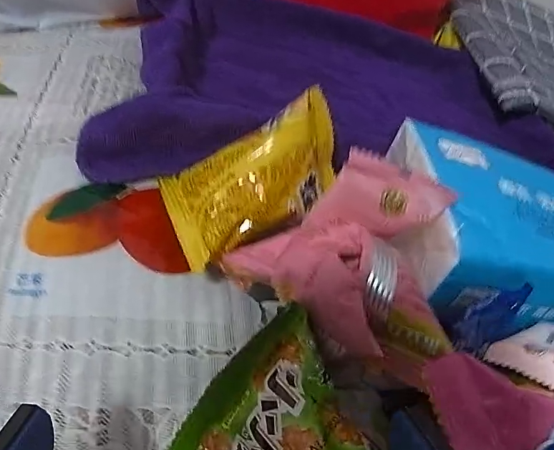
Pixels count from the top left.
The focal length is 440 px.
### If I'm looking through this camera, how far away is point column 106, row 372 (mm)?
Depth: 142 millimetres.

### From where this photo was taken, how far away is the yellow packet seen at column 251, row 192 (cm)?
I'd estimate 17.2 centimetres.

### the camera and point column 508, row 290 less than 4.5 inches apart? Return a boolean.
false

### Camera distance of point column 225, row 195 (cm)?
17.4 centimetres.

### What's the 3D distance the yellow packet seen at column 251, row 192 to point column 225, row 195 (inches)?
approx 0.4 inches

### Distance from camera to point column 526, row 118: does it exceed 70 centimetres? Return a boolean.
false

